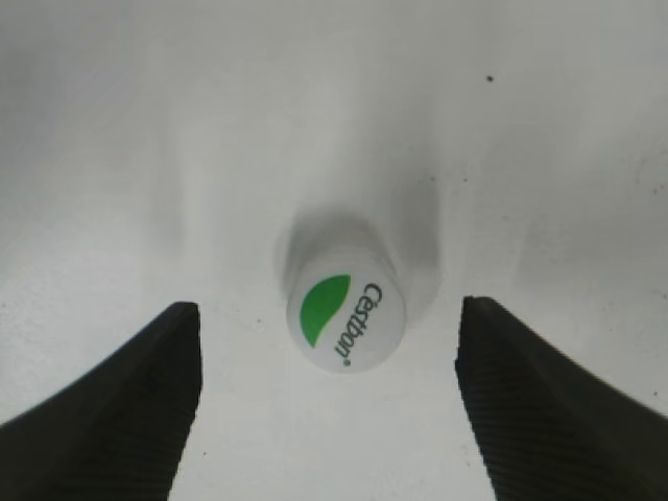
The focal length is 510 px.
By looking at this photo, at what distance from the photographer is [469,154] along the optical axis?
4.67 inches

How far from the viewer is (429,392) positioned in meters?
0.133

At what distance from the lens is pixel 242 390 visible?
0.138m

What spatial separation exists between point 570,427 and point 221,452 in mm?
102

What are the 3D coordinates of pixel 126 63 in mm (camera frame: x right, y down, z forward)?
(-50, -40, 123)

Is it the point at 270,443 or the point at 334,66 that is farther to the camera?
the point at 270,443

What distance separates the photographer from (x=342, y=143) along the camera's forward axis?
12.1 cm

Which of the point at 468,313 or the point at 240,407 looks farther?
the point at 240,407

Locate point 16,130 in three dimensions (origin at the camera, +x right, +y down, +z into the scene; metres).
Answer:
(-0.079, -0.025, 0.128)

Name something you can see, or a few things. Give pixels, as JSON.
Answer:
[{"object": "cap", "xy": [347, 318]}]

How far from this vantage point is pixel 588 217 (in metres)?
0.119

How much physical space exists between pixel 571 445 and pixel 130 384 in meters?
0.067

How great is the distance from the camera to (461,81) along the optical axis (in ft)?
0.378

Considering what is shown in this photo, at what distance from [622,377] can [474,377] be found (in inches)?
1.74

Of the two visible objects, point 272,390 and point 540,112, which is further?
point 272,390

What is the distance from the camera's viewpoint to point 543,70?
4.44 inches

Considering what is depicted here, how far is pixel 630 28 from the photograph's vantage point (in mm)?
109

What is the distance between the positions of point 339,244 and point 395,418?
4.9 cm
